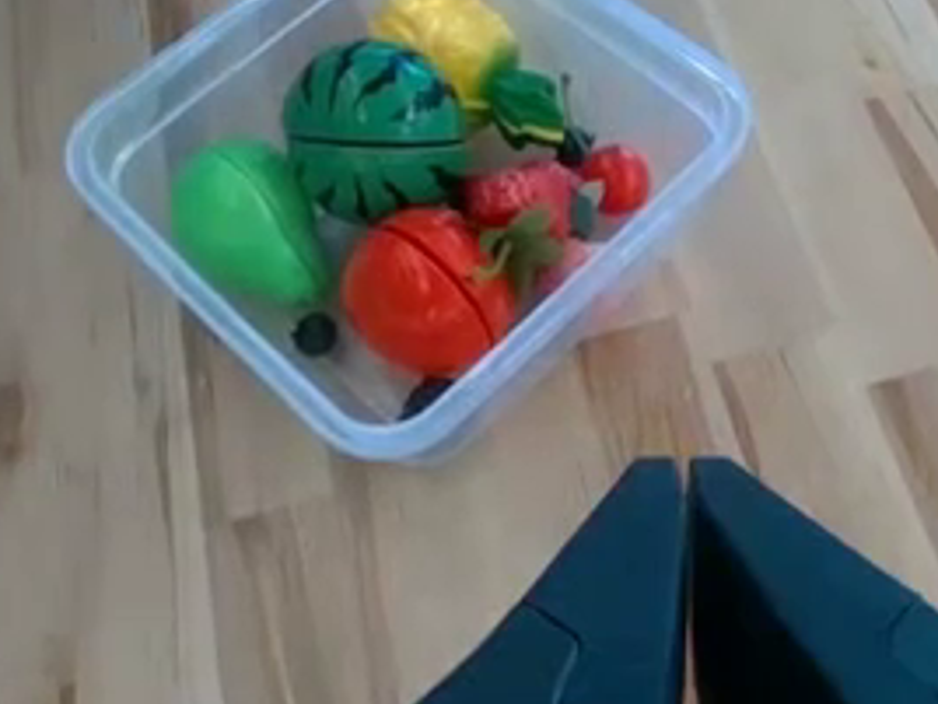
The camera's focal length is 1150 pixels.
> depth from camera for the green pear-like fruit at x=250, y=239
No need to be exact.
About 37 cm from the camera.
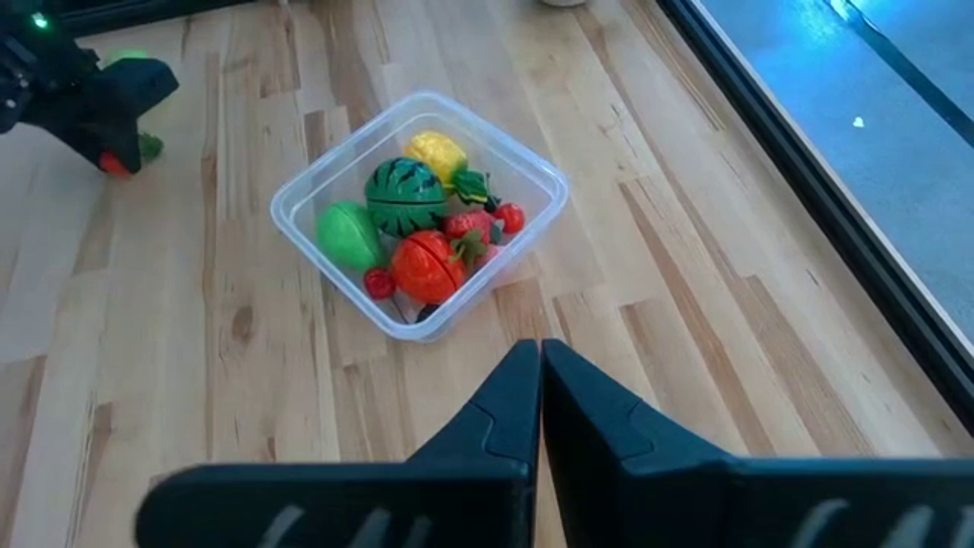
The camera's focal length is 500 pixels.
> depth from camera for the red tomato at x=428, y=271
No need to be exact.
About 35 cm from the camera.
